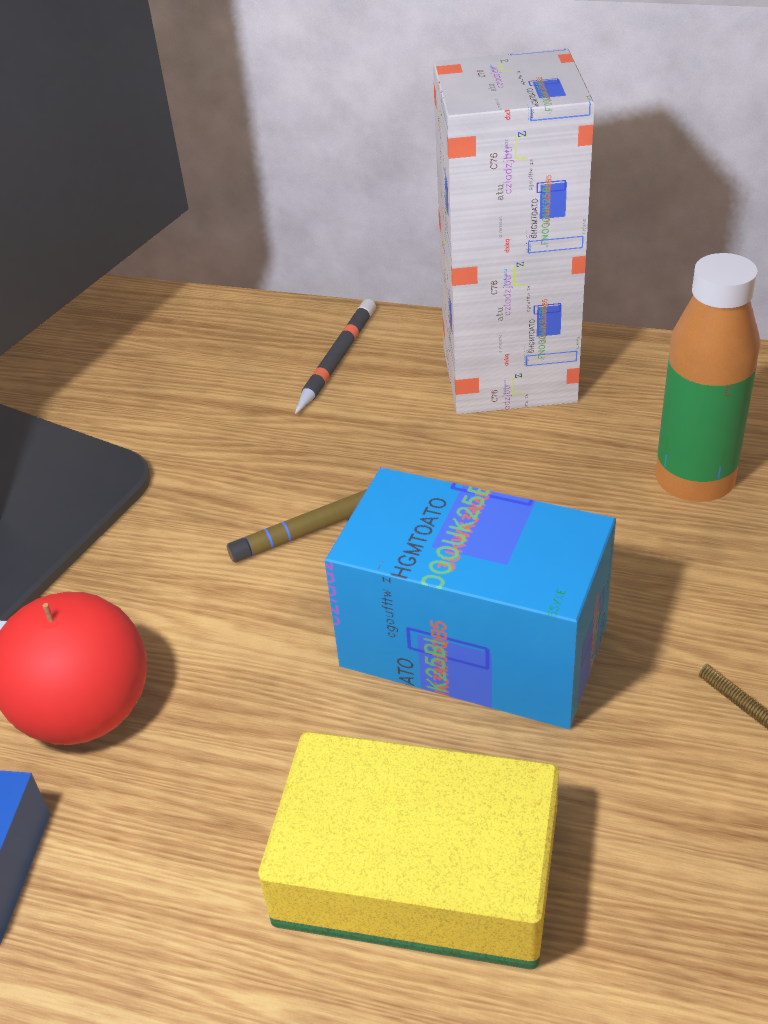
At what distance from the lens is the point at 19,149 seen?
650mm

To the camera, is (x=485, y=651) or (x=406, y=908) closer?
(x=406, y=908)

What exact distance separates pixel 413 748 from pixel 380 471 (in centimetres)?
14.4

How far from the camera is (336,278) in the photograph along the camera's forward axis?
101.1 centimetres

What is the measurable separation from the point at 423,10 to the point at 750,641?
1.645ft

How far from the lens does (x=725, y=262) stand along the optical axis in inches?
23.68

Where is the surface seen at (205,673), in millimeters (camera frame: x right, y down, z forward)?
(-90, 81, 606)

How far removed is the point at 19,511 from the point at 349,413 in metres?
0.206

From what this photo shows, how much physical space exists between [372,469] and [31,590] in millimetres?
205

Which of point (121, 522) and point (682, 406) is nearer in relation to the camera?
point (682, 406)

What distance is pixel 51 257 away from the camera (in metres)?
0.696

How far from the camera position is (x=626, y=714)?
1.873 feet

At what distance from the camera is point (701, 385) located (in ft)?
2.036

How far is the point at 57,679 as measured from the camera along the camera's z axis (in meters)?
0.536

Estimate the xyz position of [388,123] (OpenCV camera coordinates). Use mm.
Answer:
(3, -291, 903)

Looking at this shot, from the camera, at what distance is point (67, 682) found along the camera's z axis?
53.6 cm

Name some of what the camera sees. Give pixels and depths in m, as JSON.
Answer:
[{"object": "box", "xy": [512, 225], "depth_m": 0.657}, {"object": "marker", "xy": [293, 528], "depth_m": 0.665}]
